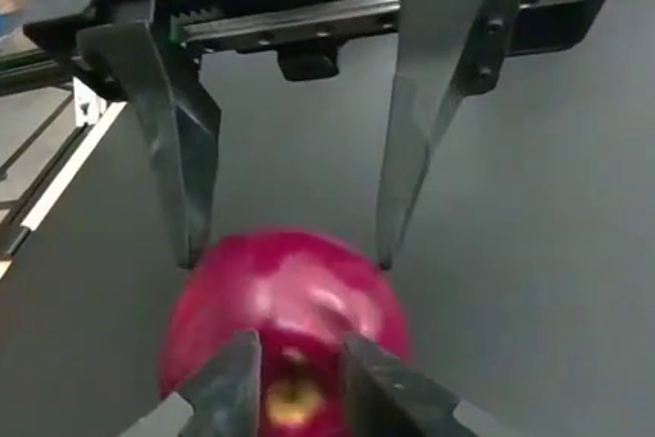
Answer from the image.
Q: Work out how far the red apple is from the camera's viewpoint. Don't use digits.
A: twelve centimetres
